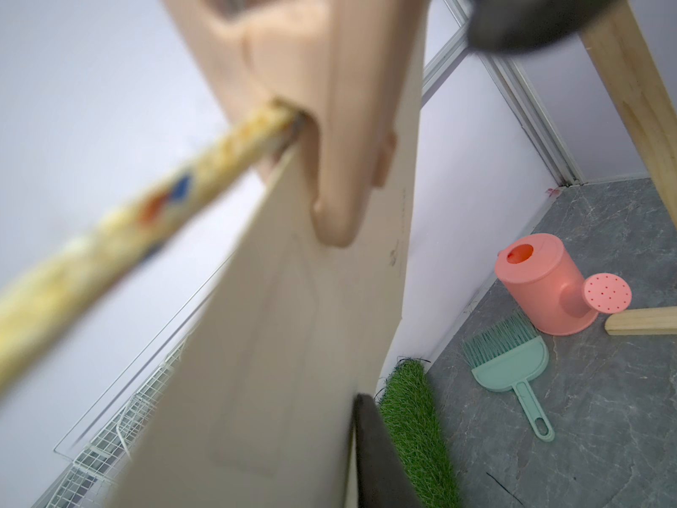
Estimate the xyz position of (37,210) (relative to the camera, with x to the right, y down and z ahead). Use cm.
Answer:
(-43.7, -5.9, 40.7)

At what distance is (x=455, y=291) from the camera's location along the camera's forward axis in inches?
24.19

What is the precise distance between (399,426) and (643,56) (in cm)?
49.7

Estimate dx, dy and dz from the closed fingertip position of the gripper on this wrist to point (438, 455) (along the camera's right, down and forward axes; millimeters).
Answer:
(144, 222, 321)

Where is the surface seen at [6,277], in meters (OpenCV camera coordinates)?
(-0.482, 0.032, 0.408)

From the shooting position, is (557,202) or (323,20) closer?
(323,20)

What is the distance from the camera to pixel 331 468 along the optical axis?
0.070m

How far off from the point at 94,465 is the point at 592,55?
762mm

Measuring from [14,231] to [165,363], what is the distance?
0.906 feet

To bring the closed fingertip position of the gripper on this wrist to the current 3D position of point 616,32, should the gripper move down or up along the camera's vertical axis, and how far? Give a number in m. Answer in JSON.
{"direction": "up", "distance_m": 0.191}

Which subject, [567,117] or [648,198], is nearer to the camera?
[648,198]

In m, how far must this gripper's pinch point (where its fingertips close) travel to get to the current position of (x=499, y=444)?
0.429

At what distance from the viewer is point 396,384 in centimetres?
54.3

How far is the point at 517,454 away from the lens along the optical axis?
1.247 ft

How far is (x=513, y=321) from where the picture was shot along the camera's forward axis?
0.500m

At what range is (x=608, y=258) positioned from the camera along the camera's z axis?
1.542ft

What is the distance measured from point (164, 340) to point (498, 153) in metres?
0.725

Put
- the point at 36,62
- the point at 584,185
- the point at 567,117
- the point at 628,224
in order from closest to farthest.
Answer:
the point at 36,62, the point at 628,224, the point at 567,117, the point at 584,185

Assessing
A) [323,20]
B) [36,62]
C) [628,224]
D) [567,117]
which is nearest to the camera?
[323,20]

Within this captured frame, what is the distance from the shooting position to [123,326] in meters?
0.448

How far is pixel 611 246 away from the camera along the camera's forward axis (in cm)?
47.9

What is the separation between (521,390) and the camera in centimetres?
42.5

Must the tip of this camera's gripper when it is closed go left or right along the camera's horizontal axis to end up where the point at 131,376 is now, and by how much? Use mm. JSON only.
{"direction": "left", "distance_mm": 332}

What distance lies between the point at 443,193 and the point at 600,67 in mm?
376

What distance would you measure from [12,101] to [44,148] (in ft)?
0.219

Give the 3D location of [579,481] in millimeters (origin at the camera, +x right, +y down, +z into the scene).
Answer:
(268, 237, 323)

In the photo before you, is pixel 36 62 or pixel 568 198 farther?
pixel 568 198
